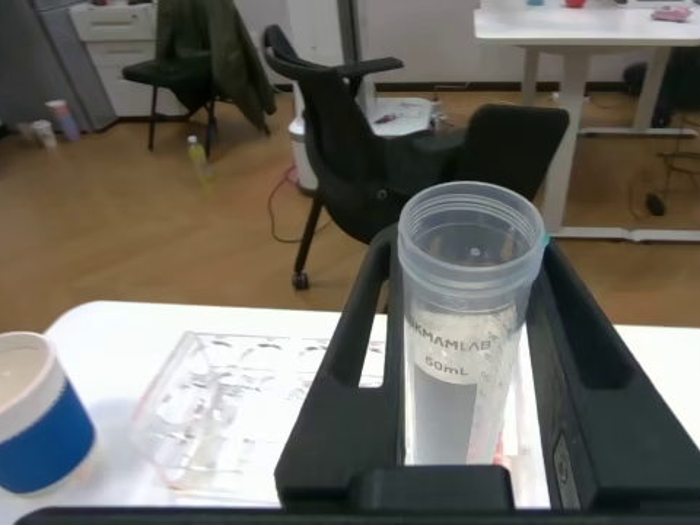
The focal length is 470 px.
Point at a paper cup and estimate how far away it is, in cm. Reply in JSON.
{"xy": [29, 432], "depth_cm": 28.5}
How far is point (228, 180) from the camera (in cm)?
217.1
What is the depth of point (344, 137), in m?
0.985
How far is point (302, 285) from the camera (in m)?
1.551
